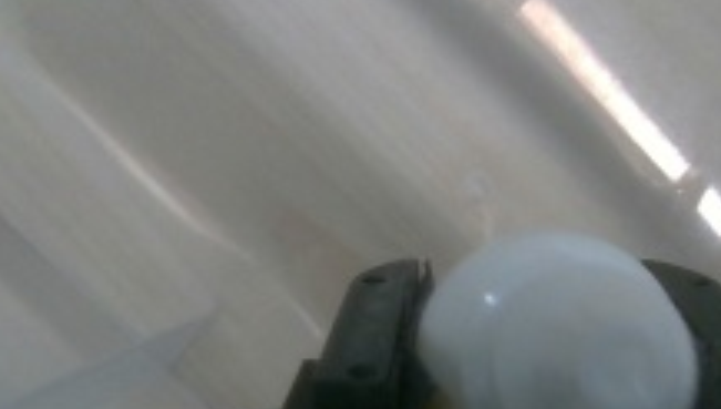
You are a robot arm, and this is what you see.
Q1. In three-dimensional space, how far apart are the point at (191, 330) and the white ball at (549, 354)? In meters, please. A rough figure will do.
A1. 0.10

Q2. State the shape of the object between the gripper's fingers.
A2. It looks round, like a ball or dome.

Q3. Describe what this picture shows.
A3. A black gripper holds a smooth, rounded white object in front of a blurry, pale grey, shiny surface with bright reflections at the upper right.

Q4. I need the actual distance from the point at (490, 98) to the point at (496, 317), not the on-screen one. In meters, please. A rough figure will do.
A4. 0.07

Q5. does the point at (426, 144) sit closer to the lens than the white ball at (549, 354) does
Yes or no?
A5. No.

